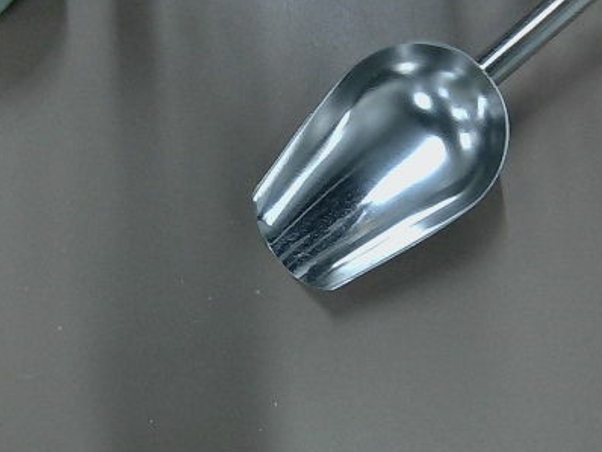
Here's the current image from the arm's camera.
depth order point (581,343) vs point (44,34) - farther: point (44,34)
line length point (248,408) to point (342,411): 2.0 inches
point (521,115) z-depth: 15.5 inches
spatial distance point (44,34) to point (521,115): 11.2 inches
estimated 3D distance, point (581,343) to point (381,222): 5.1 inches
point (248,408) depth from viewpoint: 15.2 inches
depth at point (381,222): 14.3 inches
